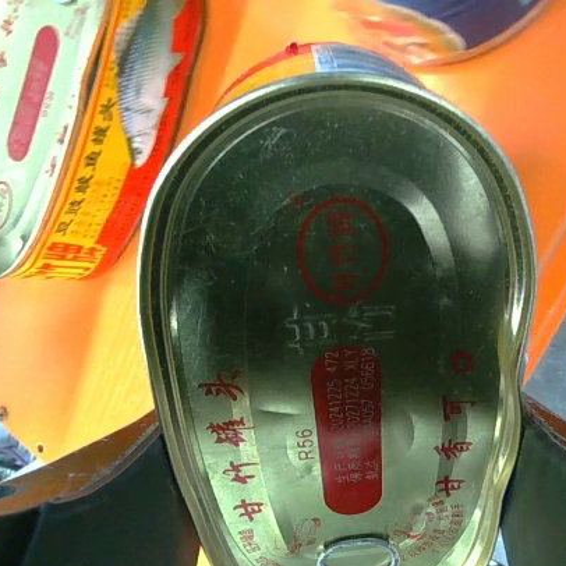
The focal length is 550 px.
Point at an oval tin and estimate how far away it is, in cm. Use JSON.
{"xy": [342, 431], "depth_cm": 10.3}
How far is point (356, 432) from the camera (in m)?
0.103
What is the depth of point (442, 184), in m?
0.091
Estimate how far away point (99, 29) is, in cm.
17.4
